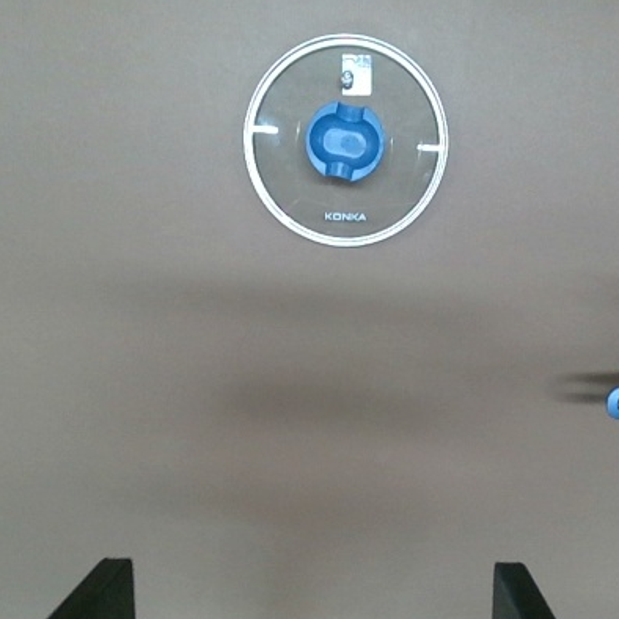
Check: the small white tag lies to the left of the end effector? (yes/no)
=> No.
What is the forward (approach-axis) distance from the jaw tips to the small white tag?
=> 360 millimetres.
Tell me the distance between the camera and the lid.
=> 467 millimetres.
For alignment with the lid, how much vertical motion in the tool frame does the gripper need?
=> Up 194 millimetres.
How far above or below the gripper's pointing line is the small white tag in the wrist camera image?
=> Up 251 millimetres.
